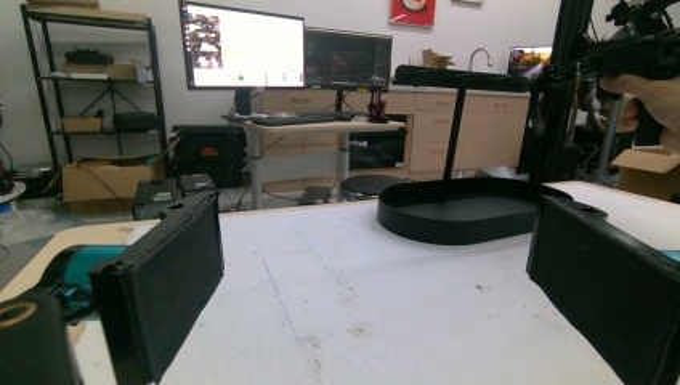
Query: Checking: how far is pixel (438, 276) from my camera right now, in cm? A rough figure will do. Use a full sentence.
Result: Pixel (438, 276) sits 33 centimetres from the camera.
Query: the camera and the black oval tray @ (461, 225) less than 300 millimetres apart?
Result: No
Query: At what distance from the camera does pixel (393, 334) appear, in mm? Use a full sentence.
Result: Pixel (393, 334) appears at a camera distance of 248 millimetres.
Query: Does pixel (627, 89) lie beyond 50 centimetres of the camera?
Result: No
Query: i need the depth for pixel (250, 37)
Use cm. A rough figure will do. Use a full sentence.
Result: The depth of pixel (250, 37) is 166 centimetres.
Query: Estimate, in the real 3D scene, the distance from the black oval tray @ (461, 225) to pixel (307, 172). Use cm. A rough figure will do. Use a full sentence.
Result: The direct distance between the black oval tray @ (461, 225) and pixel (307, 172) works out to 178 centimetres.
